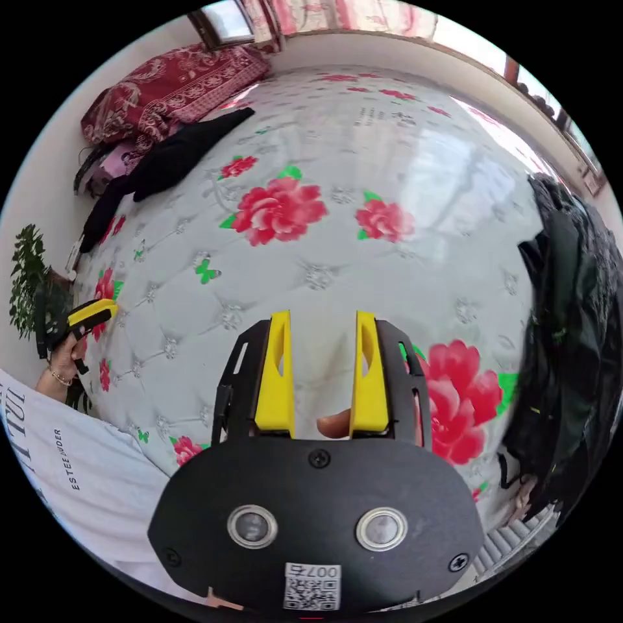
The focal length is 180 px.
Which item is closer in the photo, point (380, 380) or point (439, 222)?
point (380, 380)

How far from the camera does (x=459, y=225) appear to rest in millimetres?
187

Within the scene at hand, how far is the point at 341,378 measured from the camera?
174 millimetres

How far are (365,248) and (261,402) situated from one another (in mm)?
191

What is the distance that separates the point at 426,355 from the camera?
0.560 ft

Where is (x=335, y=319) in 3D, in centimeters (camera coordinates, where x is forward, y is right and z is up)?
(18.7, 2.3, -0.2)

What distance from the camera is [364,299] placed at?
0.616 feet

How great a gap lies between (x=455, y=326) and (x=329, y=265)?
0.163 meters

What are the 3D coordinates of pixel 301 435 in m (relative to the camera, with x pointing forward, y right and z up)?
(0.167, -0.012, -0.123)

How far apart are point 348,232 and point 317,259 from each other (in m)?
0.052

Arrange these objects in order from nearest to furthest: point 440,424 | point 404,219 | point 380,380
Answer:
point 380,380 → point 440,424 → point 404,219

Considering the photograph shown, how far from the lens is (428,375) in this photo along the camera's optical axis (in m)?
0.167

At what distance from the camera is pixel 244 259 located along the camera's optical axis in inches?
8.38

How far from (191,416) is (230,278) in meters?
0.182

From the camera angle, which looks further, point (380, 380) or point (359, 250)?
point (359, 250)

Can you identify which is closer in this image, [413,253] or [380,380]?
[380,380]

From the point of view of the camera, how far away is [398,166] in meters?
0.218

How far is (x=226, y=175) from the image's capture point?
269 millimetres

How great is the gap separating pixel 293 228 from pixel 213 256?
0.117m

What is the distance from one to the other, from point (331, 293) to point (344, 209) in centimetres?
11.8

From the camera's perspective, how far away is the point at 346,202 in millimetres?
213

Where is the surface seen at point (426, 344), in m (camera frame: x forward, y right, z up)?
(0.173, 0.123, -0.029)

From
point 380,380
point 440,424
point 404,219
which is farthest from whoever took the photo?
point 404,219
